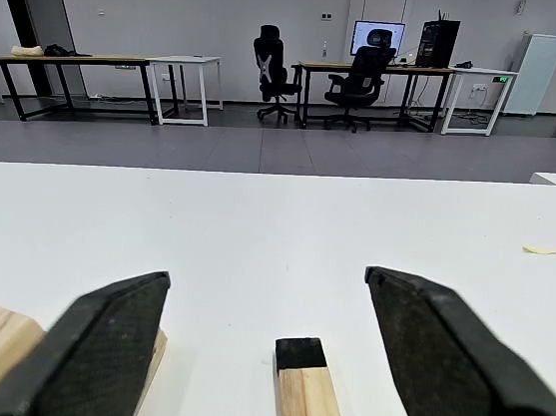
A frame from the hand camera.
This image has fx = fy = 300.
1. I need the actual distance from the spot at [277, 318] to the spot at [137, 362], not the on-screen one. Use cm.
The distance is about 11.2cm.
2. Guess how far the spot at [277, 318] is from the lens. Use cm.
Roughly 17.7cm from the viewpoint.
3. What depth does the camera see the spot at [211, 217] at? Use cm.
28.4cm.
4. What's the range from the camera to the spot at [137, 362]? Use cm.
That's 7.4cm.
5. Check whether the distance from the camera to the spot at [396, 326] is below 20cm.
yes
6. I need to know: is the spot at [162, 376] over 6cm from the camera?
yes
